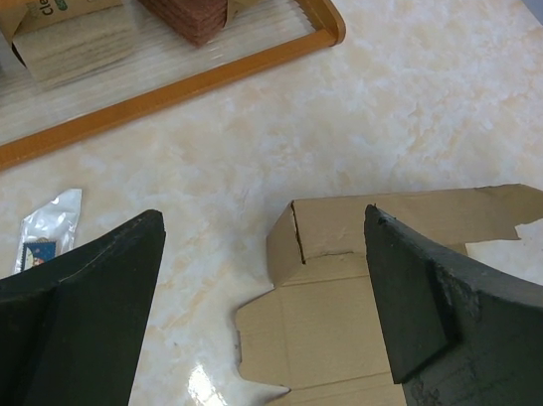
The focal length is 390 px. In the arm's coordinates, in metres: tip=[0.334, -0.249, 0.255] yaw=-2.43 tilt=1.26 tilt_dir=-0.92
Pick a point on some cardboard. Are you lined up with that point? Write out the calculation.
Cardboard: pixel (310, 336)
Where the gripper would land if lowered vertically: (212, 281)
Error right in the picture ≈ 0.095 m
Error up in the picture ≈ -0.046 m
Picture right, in the arm's axes = (cos(yaw), sin(yaw)) = (cos(-2.43), sin(-2.43)) = (-0.757, -0.653)
Picture up, in the arm's axes = (-sin(yaw), cos(yaw)) = (0.653, -0.757)
Move = error right × picture right + error up × picture up = 0.095 × (-0.757, -0.653) + (-0.046) × (0.653, -0.757) = (-0.102, -0.027) m
Goal = tip + move = (0.334, -0.249) + (-0.102, -0.027) = (0.232, -0.276) m
Length of the move = √((-0.102)² + (-0.027)²) = 0.106 m
Lined up (within 0.02 m)? 0.106 ≥ 0.02, so no
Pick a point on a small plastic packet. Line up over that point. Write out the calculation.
Small plastic packet: pixel (48, 231)
Where the gripper would land if lowered vertically: (212, 281)
Error right in the picture ≈ -0.149 m
Error up in the picture ≈ 0.037 m
Picture right, in the arm's axes = (cos(yaw), sin(yaw)) = (cos(-2.43), sin(-2.43)) = (-0.757, -0.653)
Picture up, in the arm's axes = (-sin(yaw), cos(yaw)) = (0.653, -0.757)
Move = error right × picture right + error up × picture up = -0.149 × (-0.757, -0.653) + 0.037 × (0.653, -0.757) = (0.137, 0.069) m
Goal = tip + move = (0.334, -0.249) + (0.137, 0.069) = (0.471, -0.180) m
Length of the move = √(0.137² + 0.069²) = 0.153 m
Lined up already (within 0.02 m)? 0.153 ≥ 0.02, so no
